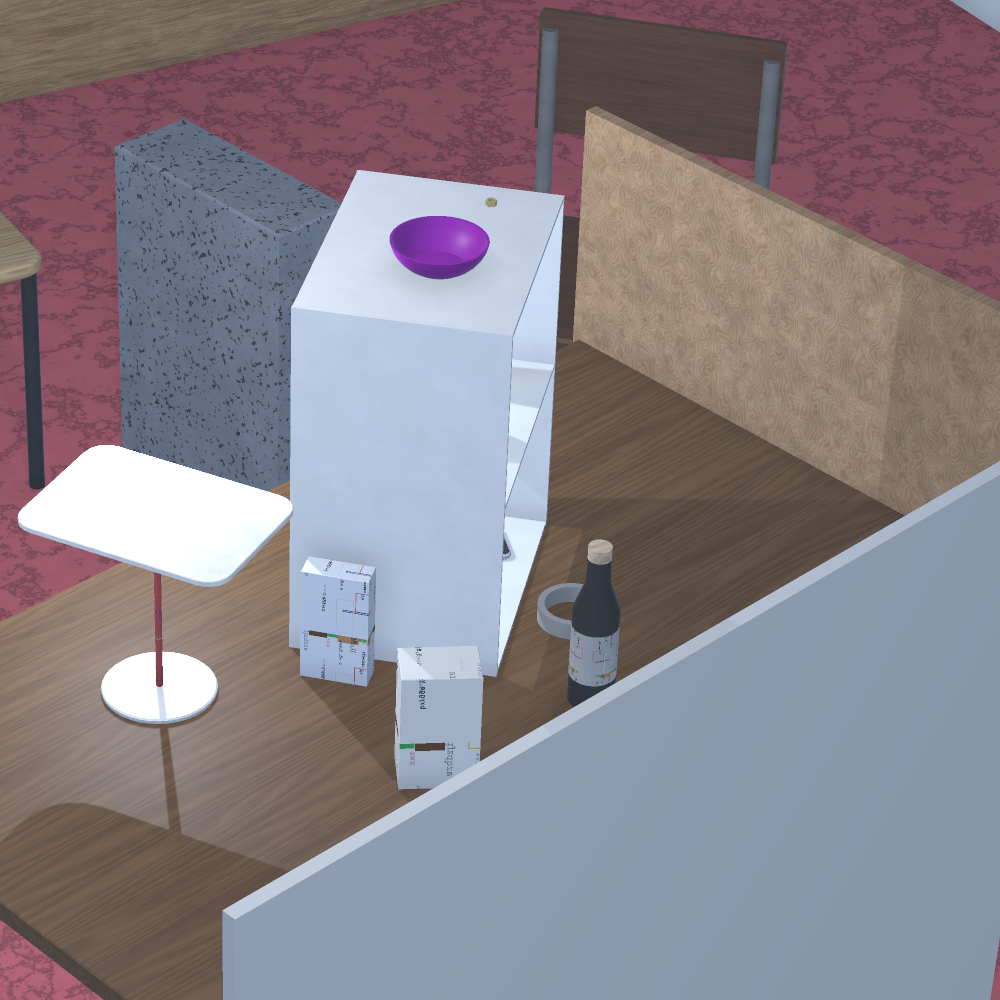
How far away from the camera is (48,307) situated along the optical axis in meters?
6.698

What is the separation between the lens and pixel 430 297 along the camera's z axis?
424.9 cm

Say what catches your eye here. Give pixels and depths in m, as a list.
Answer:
- bowl [439,246]: 4.337 m
- bottle [594,629]: 4.333 m

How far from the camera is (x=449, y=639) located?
4439 millimetres

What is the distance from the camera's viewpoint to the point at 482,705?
440.5 centimetres

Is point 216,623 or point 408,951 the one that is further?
point 216,623

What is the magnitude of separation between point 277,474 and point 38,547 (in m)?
0.495

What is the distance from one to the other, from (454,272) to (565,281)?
5.550ft

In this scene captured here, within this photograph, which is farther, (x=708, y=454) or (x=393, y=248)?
(x=708, y=454)

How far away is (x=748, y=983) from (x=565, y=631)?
0.513 m

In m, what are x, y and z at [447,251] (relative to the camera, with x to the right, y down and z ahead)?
(-0.065, -0.307, 4.334)

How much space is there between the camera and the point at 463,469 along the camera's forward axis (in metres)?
4.295

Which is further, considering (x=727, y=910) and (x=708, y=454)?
(x=708, y=454)

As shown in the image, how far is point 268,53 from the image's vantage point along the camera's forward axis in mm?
7633

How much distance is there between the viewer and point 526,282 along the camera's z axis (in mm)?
4288

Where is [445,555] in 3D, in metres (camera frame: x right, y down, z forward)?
(-0.068, 0.069, 4.370)

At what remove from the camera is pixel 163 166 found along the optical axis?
572.9 cm

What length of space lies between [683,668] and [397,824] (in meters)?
0.459
